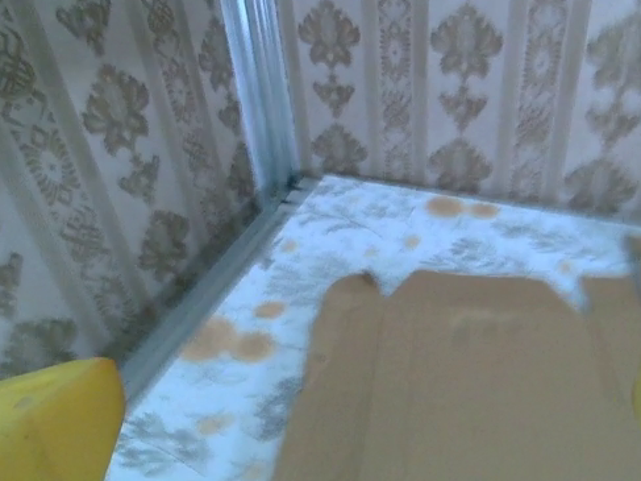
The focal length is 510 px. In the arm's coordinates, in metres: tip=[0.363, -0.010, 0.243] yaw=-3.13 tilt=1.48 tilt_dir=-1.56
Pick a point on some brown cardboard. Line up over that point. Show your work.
Brown cardboard: at (469, 389)
Going straight down, the gripper lands: below the picture
Error right in the picture ≈ 0.059 m
Error up in the picture ≈ 0.171 m
Picture right, in the arm's axes = (cos(yaw), sin(yaw)) = (cos(-3.13), sin(-3.13)) = (-1.000, -0.012)
Picture up, in the arm's axes = (-sin(yaw), cos(yaw)) = (0.012, -1.000)
Move = error right × picture right + error up × picture up = 0.059 × (-1.000, -0.012) + 0.171 × (0.012, -1.000) = (-0.057, -0.172) m
Target = tip + move = (0.363, -0.010) + (-0.057, -0.172) = (0.306, -0.182) m
Distance to move = √((-0.057)² + (-0.172)²) = 0.181 m
Already lined up (within 0.02 m)? 0.181 ≥ 0.02, so no
